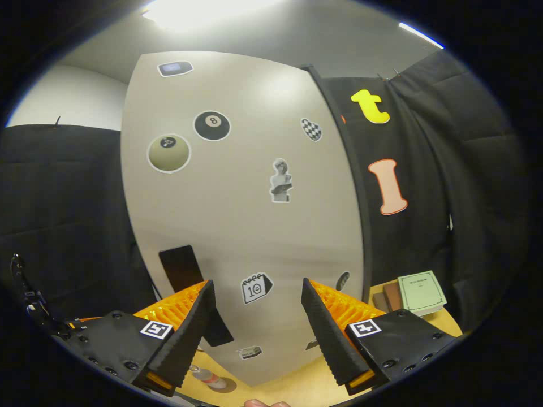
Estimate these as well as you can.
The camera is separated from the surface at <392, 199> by 0.78 metres.
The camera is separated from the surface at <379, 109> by 0.83 metres.
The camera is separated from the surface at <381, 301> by 0.55 metres.
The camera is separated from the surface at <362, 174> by 0.81 metres.
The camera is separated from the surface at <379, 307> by 0.53 metres.
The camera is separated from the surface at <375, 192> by 0.80 metres.
